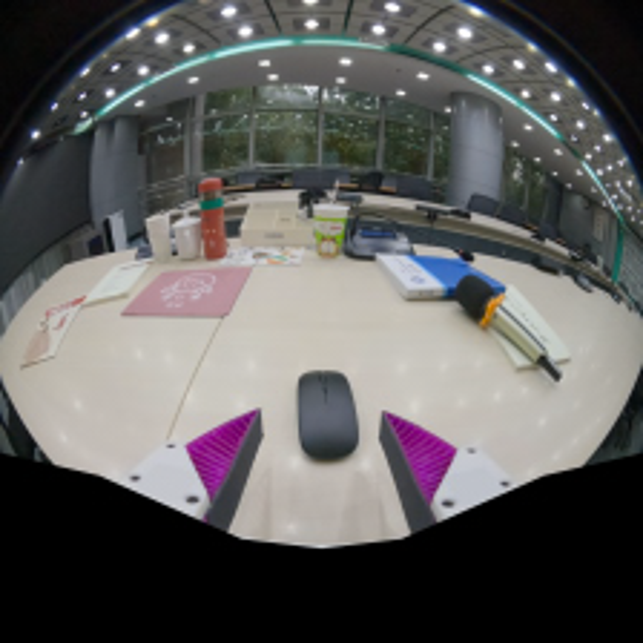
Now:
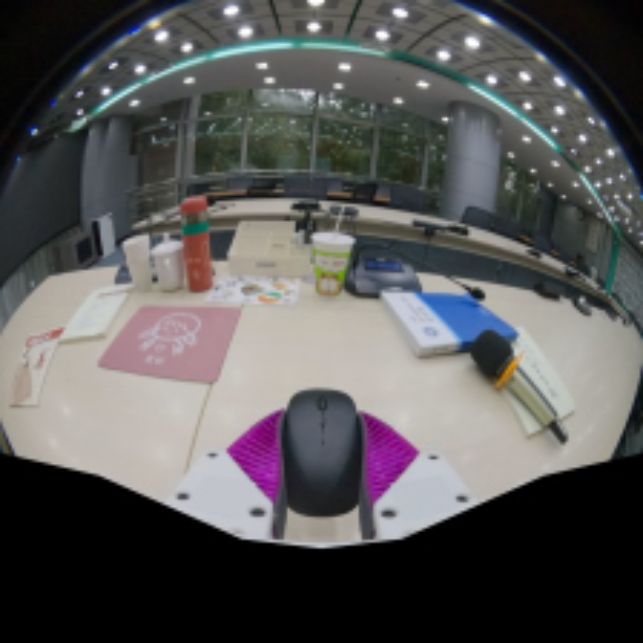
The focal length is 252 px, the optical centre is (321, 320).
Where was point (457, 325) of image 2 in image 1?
[444, 277]
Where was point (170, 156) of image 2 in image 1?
[178, 154]
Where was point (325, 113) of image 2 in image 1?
[331, 107]
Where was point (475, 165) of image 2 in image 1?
[478, 154]
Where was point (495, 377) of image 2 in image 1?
[479, 316]
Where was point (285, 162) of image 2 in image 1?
[293, 156]
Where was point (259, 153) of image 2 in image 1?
[267, 149]
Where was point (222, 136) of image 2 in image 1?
[229, 133]
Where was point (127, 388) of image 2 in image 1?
[148, 327]
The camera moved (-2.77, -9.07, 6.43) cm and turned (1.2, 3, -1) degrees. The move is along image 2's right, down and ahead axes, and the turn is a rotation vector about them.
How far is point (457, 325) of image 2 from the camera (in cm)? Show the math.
In image 1: (444, 277)
Lens distortion: too large to triangulate
Depth: about 46.3 cm
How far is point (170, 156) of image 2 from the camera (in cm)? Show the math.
In image 1: (178, 154)
Lens distortion: too large to triangulate
Depth: about 359.5 cm
